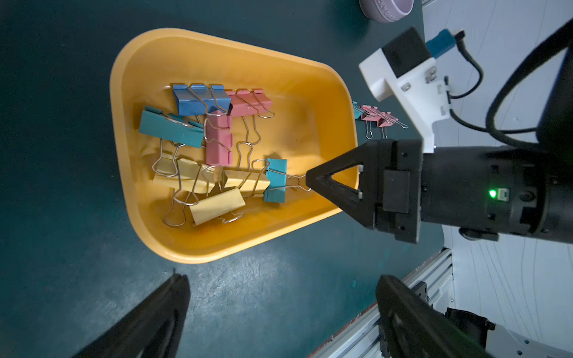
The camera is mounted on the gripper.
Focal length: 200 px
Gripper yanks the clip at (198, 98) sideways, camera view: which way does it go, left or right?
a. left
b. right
b
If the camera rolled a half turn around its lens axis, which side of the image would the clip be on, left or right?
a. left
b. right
b
